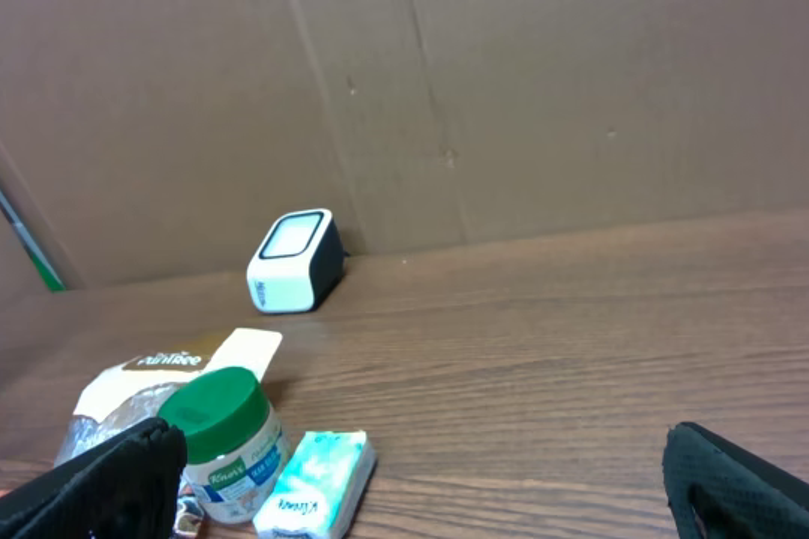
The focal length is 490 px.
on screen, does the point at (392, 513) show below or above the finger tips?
In the camera image, the point at (392, 513) is below the finger tips.
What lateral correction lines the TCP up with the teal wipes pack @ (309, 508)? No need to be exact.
Roughly 74 millimetres left.
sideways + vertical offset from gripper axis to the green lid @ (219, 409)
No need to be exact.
Aligning the claw with the green lid @ (219, 409) in the end effector's frame takes 134 millimetres left and 134 millimetres down.
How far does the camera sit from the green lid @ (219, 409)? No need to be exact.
The camera is 300 millimetres from the green lid @ (219, 409).
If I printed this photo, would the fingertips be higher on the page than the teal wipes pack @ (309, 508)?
Yes.
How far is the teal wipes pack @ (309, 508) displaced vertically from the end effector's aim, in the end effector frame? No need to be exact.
Looks like 177 millimetres down.
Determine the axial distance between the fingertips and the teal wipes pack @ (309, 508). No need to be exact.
Close to 128 millimetres.
